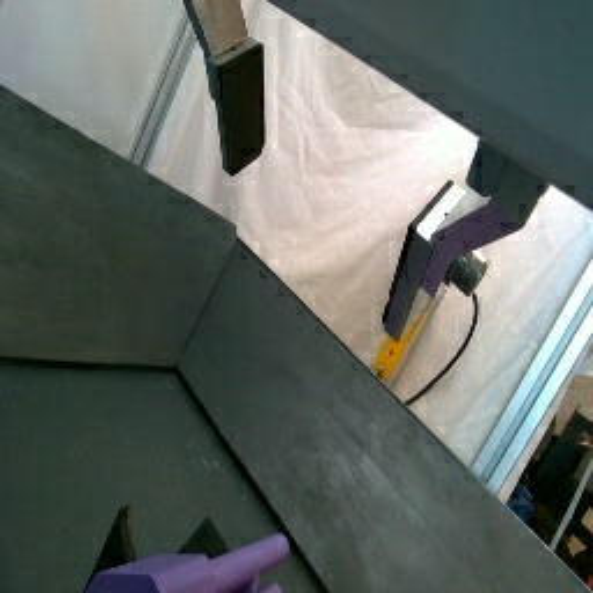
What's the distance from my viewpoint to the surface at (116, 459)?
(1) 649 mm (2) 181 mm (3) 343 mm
(3)
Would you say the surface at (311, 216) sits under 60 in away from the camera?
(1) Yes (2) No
(1)
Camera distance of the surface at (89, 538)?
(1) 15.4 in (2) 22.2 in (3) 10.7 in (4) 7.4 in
(3)
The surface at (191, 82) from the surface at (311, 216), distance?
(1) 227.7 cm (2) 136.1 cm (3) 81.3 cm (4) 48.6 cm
(4)
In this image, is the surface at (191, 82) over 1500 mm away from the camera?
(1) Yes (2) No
(2)
